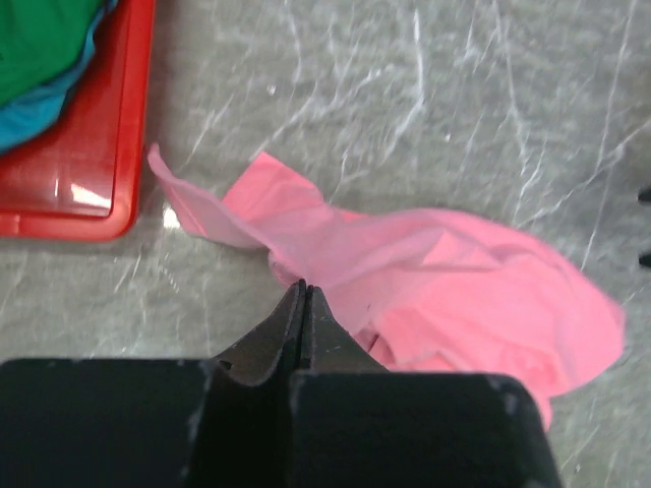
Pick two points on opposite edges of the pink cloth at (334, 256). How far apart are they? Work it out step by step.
True span ≈ 44.7 cm
Endpoints: (168, 197), (617, 358)
Apparent span = √((617 - 168)² + (358 - 197)²) = 477 px
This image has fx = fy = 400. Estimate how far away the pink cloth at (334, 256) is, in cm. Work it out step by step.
Distance from the camera = focal length · true span / apparent span = 400 · 44.7 / 477 = 37.5 cm
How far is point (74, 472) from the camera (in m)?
0.029
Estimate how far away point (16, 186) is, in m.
0.289
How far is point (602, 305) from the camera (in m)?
0.387
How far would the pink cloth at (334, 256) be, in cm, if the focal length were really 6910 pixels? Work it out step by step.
Distance from the camera = focal length · true span / apparent span = 6910 · 44.7 / 477 = 647.5 cm
